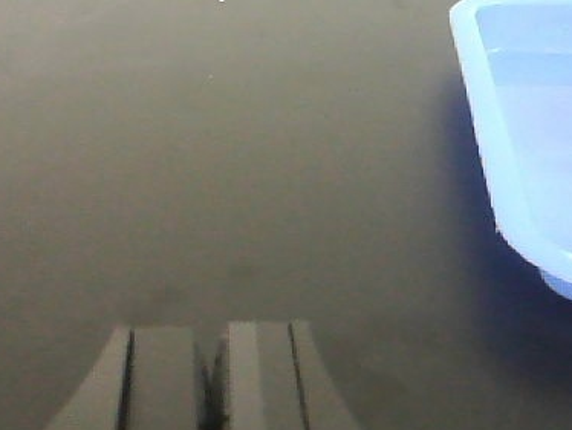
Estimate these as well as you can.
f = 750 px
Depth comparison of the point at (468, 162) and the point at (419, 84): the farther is the point at (419, 84).
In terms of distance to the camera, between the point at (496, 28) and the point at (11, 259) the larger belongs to the point at (496, 28).
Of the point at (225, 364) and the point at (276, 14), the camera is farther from the point at (276, 14).
